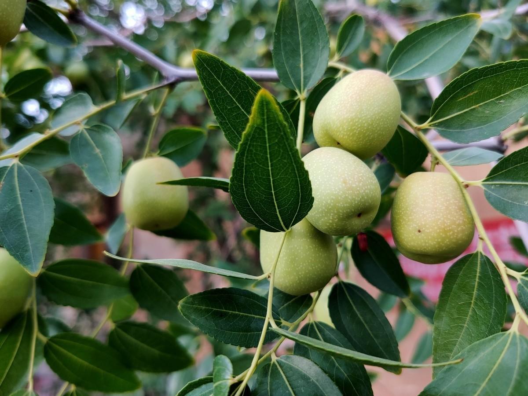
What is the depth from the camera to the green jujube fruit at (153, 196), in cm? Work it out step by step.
Edges: (154, 156), (154, 231)
Physical size across the view ≈ 4.4 cm
Size in pixels = 231 − 156 = 75 px
Focal length ≈ 390 px
Depth = focal length × physical size / size in pixels = 390 × 4.4 / 75 = 22.9 cm
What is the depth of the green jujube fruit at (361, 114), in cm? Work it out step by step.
Edges: (363, 69), (363, 159)
Physical size across the view ≈ 3.4 cm
Size in pixels = 159 − 69 = 90 px
Depth = focal length × physical size / size in pixels = 390 × 3.4 / 90 = 14.7 cm
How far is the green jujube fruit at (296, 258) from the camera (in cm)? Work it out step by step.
Edges: (259, 257), (337, 257)
Physical size across the view ≈ 2.9 cm
Size in pixels = 337 − 259 = 78 px
Depth = focal length × physical size / size in pixels = 390 × 2.9 / 78 = 14.5 cm
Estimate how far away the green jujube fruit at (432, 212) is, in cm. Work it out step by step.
Edges: (432, 171), (432, 264)
Physical size across the view ≈ 3.3 cm
Size in pixels = 264 − 171 = 93 px
Depth = focal length × physical size / size in pixels = 390 × 3.3 / 93 = 13.8 cm
